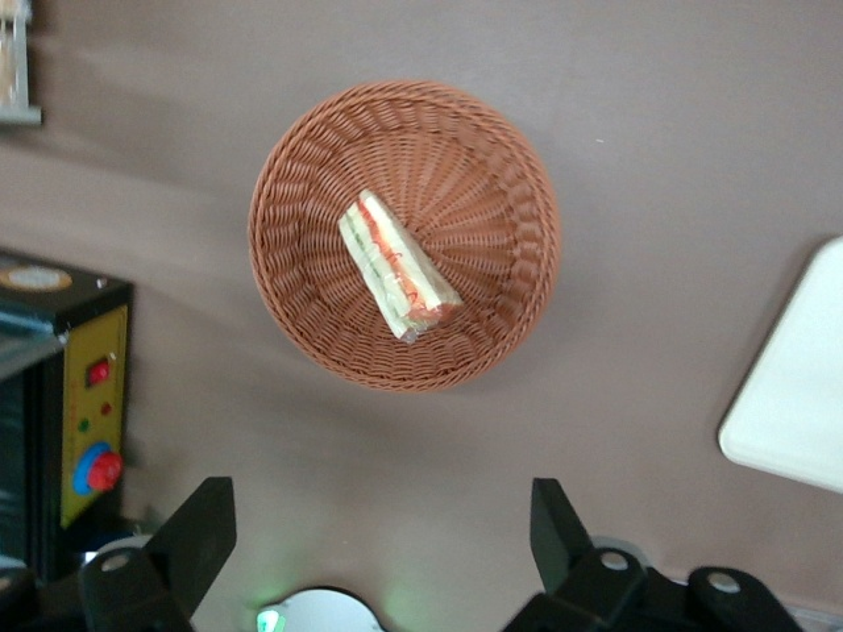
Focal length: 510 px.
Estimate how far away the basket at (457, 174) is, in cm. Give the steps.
True size ~ 28.9 cm
Opposite edges: (249, 236), (559, 236)
Apparent size = 559 - 249 = 310 px
Distance from the camera = focal length * true size / apparent size = 510 * 28.9 / 310 = 47.5 cm
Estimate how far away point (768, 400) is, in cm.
55.9
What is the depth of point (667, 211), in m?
0.506
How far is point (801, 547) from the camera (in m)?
0.621
